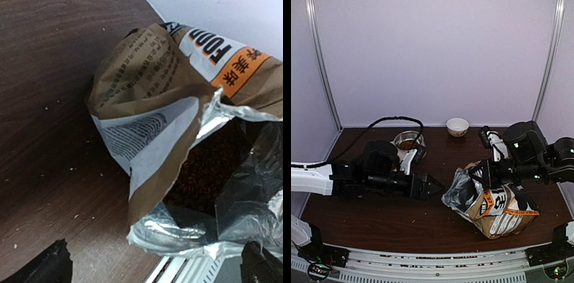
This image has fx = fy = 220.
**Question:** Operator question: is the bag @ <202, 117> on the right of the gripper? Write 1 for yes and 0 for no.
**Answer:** 1

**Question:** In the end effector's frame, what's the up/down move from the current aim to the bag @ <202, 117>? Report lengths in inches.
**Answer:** 2.0 inches up

